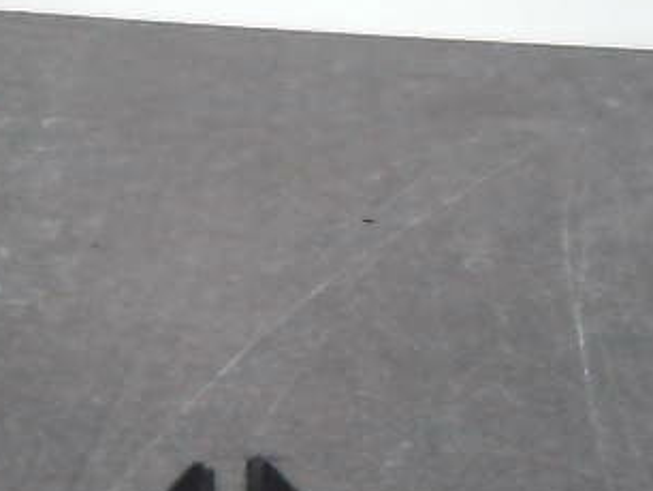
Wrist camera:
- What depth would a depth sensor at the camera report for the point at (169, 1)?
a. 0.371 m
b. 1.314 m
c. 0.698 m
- c. 0.698 m
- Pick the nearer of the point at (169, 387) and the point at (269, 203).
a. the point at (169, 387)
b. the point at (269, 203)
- a. the point at (169, 387)
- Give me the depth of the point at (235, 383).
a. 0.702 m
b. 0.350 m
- b. 0.350 m
